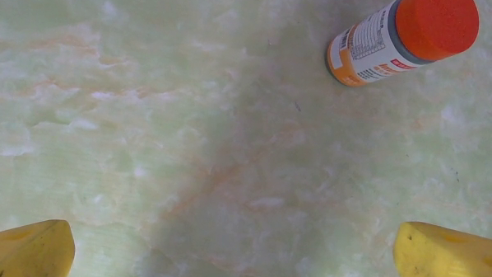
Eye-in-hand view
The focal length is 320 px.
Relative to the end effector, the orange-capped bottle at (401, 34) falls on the right.
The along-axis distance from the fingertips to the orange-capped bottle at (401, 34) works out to 5.9in.
